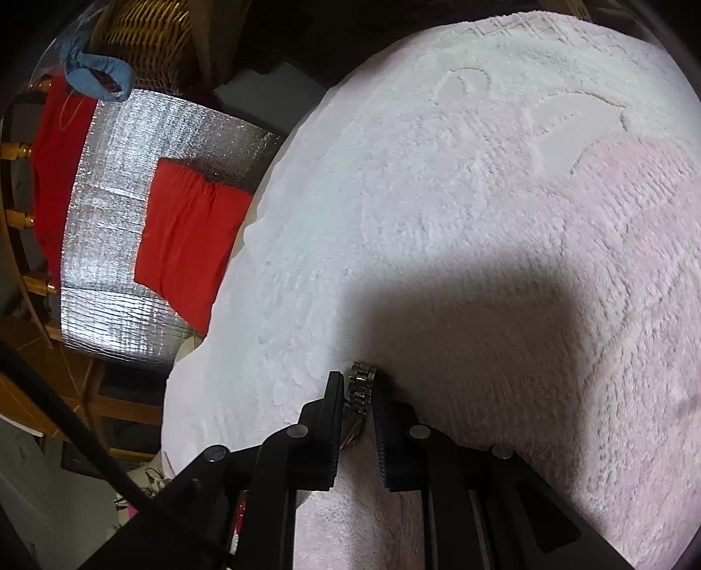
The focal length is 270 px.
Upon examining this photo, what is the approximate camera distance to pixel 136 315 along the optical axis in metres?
0.756

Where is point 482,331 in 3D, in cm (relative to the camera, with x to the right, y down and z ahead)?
(4.2, 0.8, 8.0)

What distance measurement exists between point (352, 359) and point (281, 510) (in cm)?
8.4

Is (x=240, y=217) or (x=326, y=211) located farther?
(x=240, y=217)

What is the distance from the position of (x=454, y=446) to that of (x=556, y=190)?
0.088 metres

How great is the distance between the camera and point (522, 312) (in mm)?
70

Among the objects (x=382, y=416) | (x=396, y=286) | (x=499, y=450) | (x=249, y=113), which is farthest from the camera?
(x=249, y=113)

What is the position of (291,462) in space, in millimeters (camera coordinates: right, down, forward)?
(-18, 44, 66)

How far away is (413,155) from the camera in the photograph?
119mm

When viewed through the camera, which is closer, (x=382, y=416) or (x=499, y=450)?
(x=499, y=450)

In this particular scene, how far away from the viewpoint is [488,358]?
7.7cm

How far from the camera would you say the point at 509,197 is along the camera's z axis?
0.078 metres

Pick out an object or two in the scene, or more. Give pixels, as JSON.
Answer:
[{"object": "metal link band", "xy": [362, 385]}]

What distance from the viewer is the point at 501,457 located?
61mm

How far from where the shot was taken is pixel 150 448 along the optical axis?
0.840 meters

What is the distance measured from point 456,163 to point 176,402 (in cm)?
71.4

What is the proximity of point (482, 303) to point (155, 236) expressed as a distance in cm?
83.0

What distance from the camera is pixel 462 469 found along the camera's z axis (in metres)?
0.063
